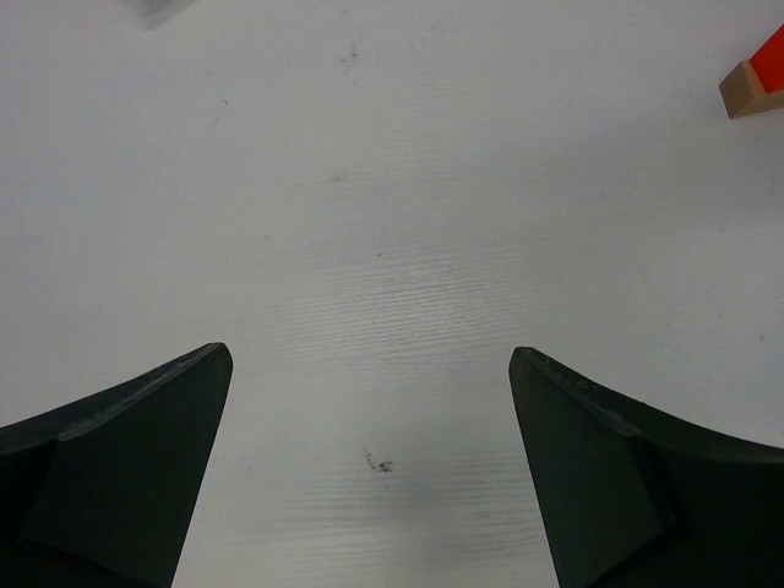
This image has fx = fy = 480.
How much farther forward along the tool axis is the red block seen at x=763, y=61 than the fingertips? 193 mm
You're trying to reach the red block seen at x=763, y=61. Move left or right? Right
